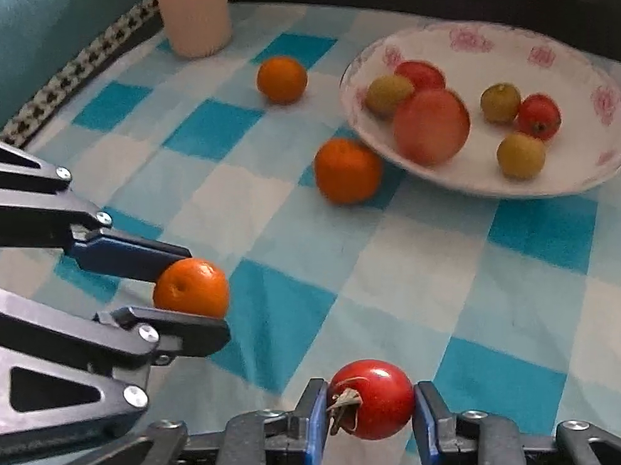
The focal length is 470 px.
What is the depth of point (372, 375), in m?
0.13
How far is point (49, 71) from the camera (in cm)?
28.3
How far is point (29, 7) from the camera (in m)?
0.24
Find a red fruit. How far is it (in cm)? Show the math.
Location: (374, 398)
Edges: (356, 361), (396, 433)
Size in pixels = √((396 - 356)² + (433 - 361)²) = 82 px
True size ≈ 2.4 cm
Distance = focal length · true size / size in pixels = 470 · 2.4 / 82 = 13.8 cm
